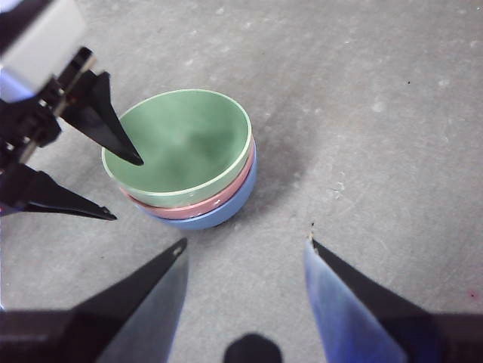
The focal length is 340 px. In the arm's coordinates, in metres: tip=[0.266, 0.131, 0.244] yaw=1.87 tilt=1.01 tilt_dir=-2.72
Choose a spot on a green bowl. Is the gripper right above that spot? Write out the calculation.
Green bowl: pixel (190, 135)
Where the gripper would land: (288, 352)
Gap right in the picture ≈ -0.099 m
Gap up in the picture ≈ 0.227 m
Picture right, in the arm's axes = (cos(yaw), sin(yaw)) = (cos(1.87), sin(1.87)) = (-0.295, 0.956)
Picture up, in the arm's axes = (-sin(yaw), cos(yaw)) = (-0.956, -0.295)
Move = gap right · picture right + gap up · picture up = -0.099 · (-0.295, 0.956) + 0.227 · (-0.956, -0.295) = (-0.188, -0.162) m
Goal = tip + move = (0.266, 0.131) + (-0.188, -0.162) = (0.078, -0.031) m
Length of the move = √((-0.188)² + (-0.162)²) = 0.248 m
Lined up (within 0.02 m)? 0.248 ≥ 0.02, so no
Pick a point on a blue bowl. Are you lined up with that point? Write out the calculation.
Blue bowl: pixel (220, 215)
Where the gripper would land: (288, 352)
Gap right in the picture ≈ -0.057 m
Gap up in the picture ≈ 0.117 m
Picture right, in the arm's axes = (cos(yaw), sin(yaw)) = (cos(1.87), sin(1.87)) = (-0.295, 0.956)
Picture up, in the arm's axes = (-sin(yaw), cos(yaw)) = (-0.956, -0.295)
Move = gap right · picture right + gap up · picture up = -0.057 · (-0.295, 0.956) + 0.117 · (-0.956, -0.295) = (-0.095, -0.089) m
Goal = tip + move = (0.266, 0.131) + (-0.095, -0.089) = (0.171, 0.042) m
Length of the move = √((-0.095)² + (-0.089)²) = 0.130 m
Lined up (within 0.02 m)? 0.130 ≥ 0.02, so no
